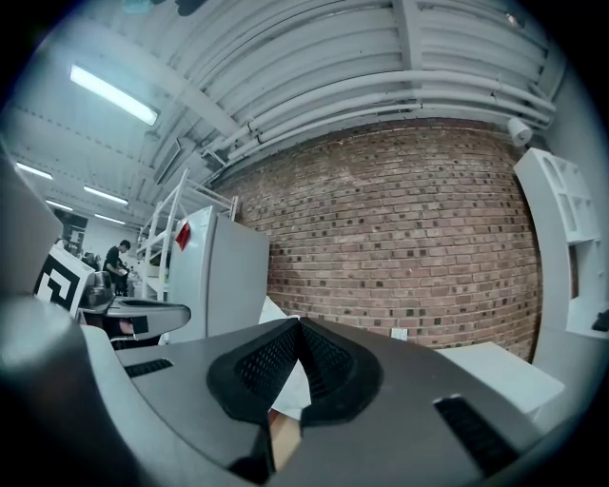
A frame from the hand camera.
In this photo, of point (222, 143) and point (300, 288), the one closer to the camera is point (300, 288).
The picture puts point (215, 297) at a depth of 645 mm.
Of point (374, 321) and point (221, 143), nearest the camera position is point (374, 321).
